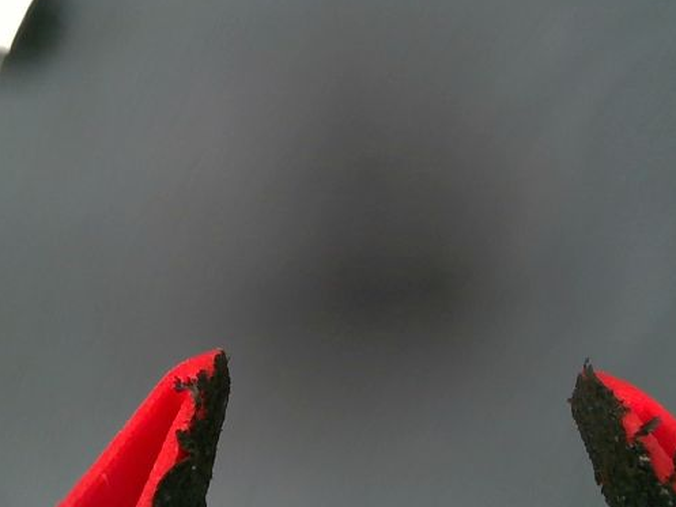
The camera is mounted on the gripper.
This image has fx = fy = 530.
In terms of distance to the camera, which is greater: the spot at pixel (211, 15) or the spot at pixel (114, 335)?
spot at pixel (114, 335)

